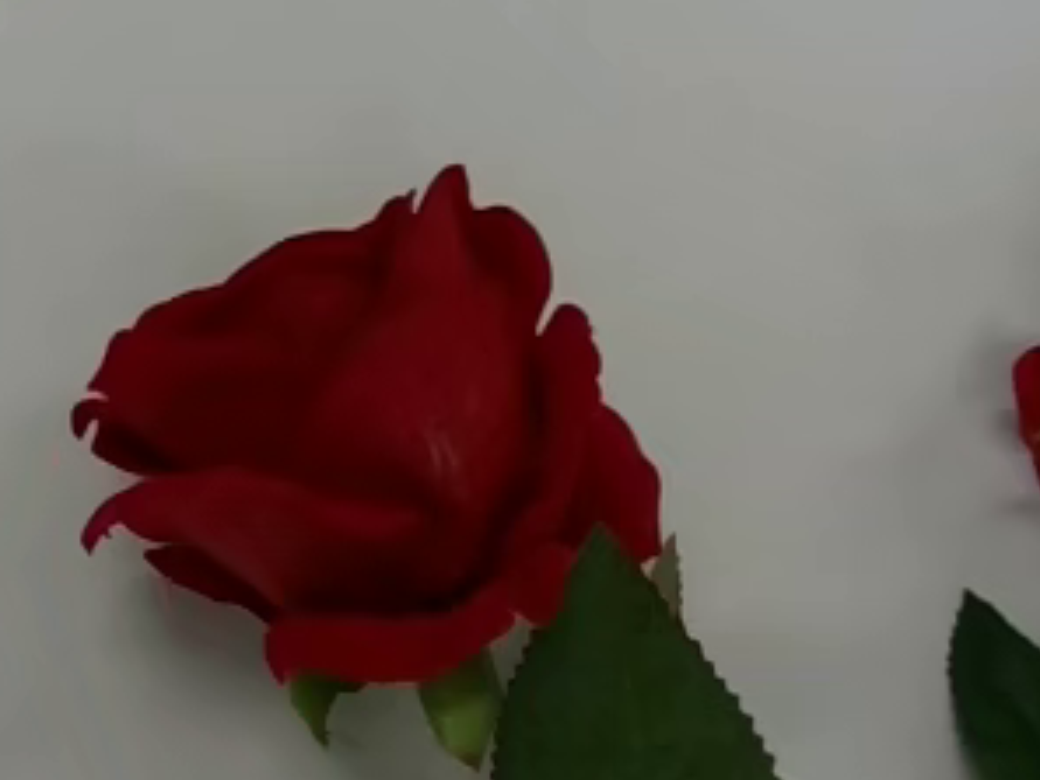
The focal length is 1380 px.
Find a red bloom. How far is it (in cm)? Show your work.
Pixel: (390, 449)
Edges: (252, 265), (453, 665)
Span in the image = sqrt((453 - 252)^2 + (665 - 265)^2) = 448 px
Real span ≈ 6.6 cm
Depth = focal length * real span / span in the image = 1380 * 6.6 / 448 = 20.3 cm
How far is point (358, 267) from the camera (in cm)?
20.0
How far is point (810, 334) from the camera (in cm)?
28.1
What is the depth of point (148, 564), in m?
0.25
